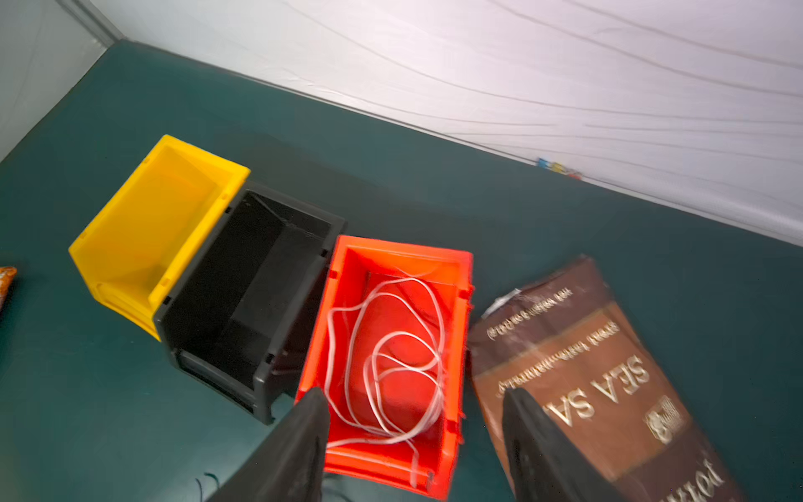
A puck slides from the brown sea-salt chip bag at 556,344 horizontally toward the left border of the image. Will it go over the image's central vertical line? yes
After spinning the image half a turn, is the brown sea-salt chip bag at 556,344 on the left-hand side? yes
